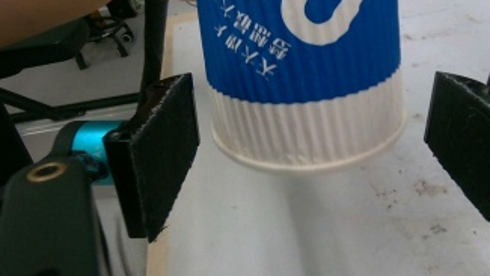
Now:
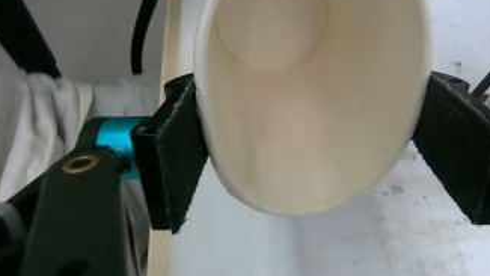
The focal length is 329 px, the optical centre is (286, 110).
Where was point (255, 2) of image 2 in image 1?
hidden
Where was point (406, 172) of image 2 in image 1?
[443, 208]
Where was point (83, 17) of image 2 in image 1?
hidden
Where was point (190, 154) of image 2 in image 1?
on the gripper
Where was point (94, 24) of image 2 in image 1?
hidden
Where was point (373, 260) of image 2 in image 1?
out of view
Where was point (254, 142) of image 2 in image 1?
[247, 145]
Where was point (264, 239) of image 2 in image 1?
out of view
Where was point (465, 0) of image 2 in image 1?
[442, 45]
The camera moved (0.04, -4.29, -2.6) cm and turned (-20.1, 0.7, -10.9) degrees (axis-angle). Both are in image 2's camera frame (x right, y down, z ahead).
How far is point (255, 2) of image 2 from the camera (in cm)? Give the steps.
In image 1: hidden, so can't triangulate
Depth: about 13.9 cm
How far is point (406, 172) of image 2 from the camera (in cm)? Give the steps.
In image 1: (443, 208)
Lens distortion: small
With the camera's turn undone = (443, 208) rotated by (20.1, -0.7, 10.9) degrees = (420, 116)
Shift in y = 116 - 172 = -56 px
Pixels from centre = 116 - 110 = 6 px
Depth = (focal length * move down - pixels from centre * move ahead) / shift = (329 * (-4.29) - 6 * (-2.6)) / (-56) = (-1411.41 - (-15.6)) / (-56) = -1395.81 / (-56) = 24.9 cm
